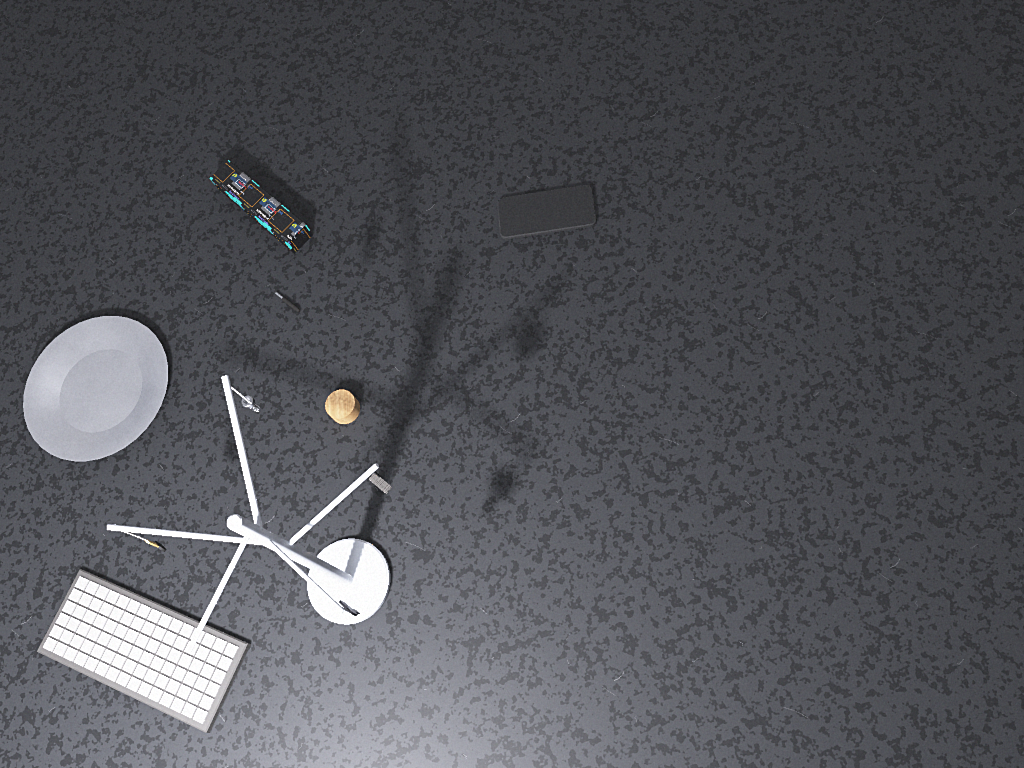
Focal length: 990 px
Range to the cylinder at pixel 342,406?
1: 150 cm
2: 75 cm
3: 38 cm
4: 19 cm
1

how far apart the phone at pixel 546,212 and the keyboard at pixel 144,650
1: 89 cm
2: 130 cm
1

Find out if the plate at pixel 95,388 is farther than 210 cm from the camera
1: Yes
2: No
2

Report the depth value at point 552,202.
1: 293 cm
2: 159 cm
2

What depth would a depth sensor at the camera report for the keyboard at pixel 144,650?
1: 93 cm
2: 143 cm
3: 61 cm
2

Depth to the phone at pixel 546,212, please.
1: 158 cm
2: 77 cm
3: 324 cm
1

depth from camera for point 143,700
1: 140 cm
2: 301 cm
1

Need depth of point 998,347 from the camera.
1: 301 cm
2: 140 cm
3: 95 cm
4: 205 cm
2

